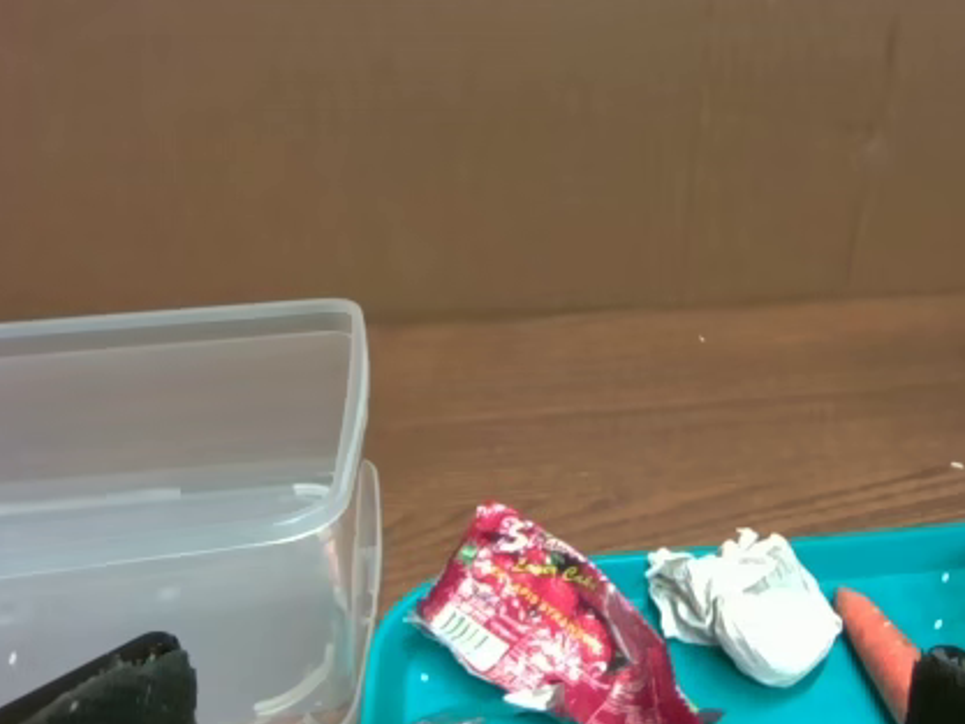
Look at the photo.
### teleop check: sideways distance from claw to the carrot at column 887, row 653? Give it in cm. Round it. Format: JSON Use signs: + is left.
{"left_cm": -13}

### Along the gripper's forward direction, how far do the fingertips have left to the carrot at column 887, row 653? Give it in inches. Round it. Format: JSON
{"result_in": 6}

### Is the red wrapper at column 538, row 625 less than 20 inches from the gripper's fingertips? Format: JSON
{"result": true}

